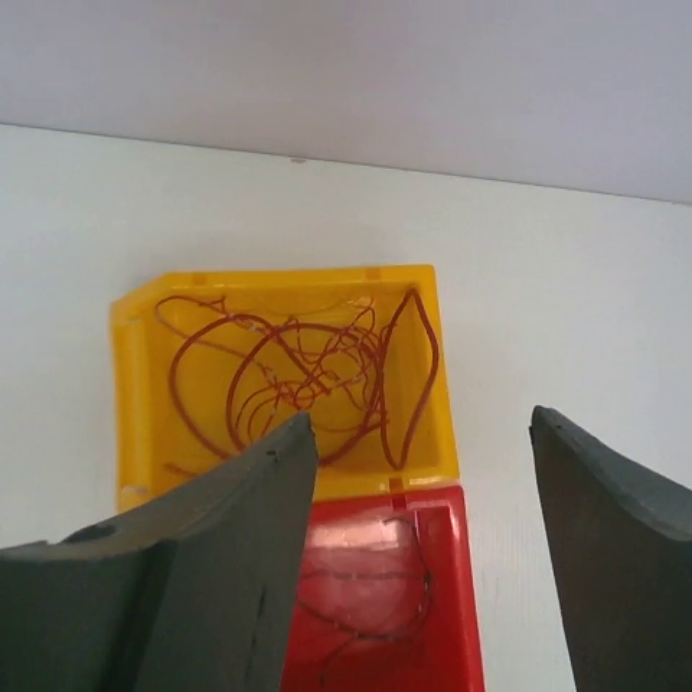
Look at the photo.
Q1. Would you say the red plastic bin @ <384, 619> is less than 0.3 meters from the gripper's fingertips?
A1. Yes

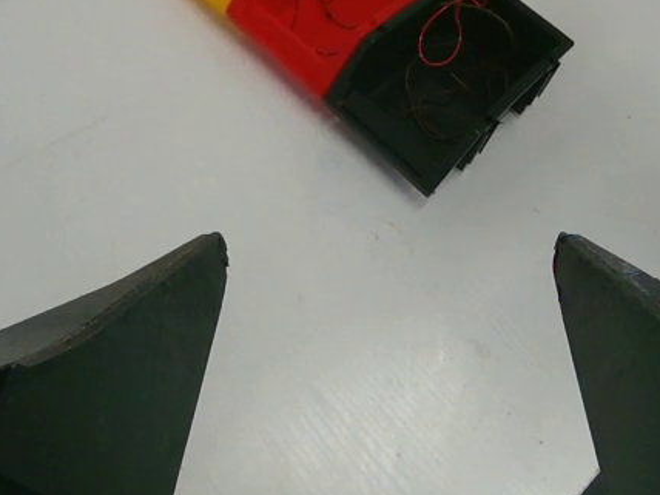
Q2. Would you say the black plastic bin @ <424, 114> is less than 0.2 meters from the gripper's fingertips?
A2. No

